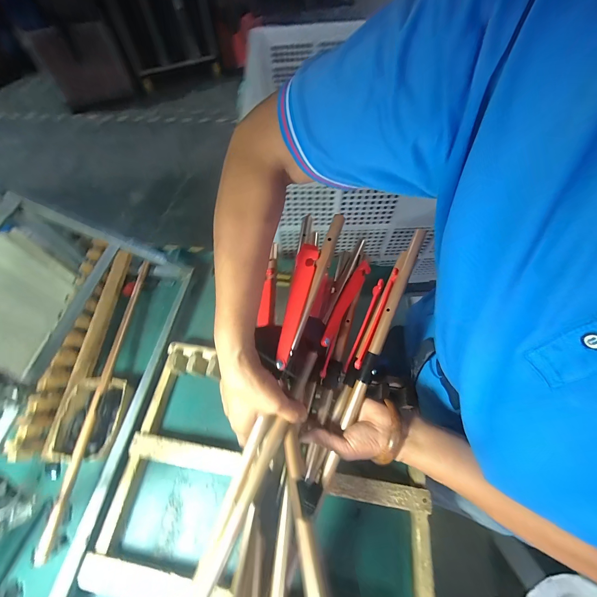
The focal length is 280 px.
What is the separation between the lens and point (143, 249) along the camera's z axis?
62.8 centimetres

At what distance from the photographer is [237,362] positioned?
290mm

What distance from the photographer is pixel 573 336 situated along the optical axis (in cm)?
17.8

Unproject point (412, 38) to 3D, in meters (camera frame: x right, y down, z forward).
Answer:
(0.071, -0.162, 0.172)

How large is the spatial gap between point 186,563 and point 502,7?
0.701 meters

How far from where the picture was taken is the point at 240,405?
1.005 feet

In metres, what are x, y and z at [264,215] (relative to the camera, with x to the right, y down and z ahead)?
(-0.034, -0.082, 0.275)

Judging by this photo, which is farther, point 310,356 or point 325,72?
point 310,356

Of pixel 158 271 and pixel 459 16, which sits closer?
pixel 459 16

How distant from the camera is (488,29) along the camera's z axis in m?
0.150

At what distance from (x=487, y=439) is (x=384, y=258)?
27.63 inches

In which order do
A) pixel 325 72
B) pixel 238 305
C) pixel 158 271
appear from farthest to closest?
pixel 158 271 > pixel 238 305 > pixel 325 72

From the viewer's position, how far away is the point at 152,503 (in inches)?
18.62

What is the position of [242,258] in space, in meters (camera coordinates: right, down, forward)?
(-0.056, -0.040, 0.280)

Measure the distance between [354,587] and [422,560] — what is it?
0.115m

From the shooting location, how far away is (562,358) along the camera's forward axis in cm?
18.4

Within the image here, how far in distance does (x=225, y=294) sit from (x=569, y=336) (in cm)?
27.5

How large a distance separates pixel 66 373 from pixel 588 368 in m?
0.779

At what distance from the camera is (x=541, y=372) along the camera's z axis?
0.195 m

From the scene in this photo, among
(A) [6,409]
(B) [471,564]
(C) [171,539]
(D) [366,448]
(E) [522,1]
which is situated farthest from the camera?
(B) [471,564]

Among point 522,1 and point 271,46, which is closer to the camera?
point 522,1

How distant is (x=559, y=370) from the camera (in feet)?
0.612

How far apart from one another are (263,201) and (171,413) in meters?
0.468
